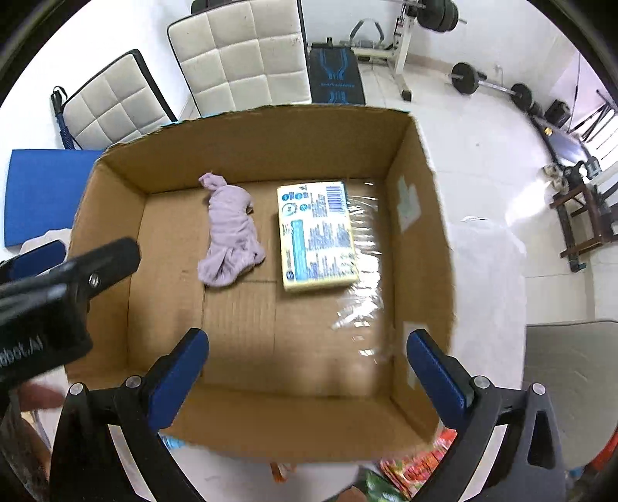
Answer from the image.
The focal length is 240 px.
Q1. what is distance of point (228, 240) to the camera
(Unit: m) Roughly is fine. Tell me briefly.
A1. From the viewpoint of this photo, point (228, 240) is 0.21 m away.

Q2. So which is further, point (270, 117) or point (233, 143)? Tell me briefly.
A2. Looking at point (270, 117) and point (233, 143), the one further back is point (233, 143).

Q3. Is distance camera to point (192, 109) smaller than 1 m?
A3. Yes.

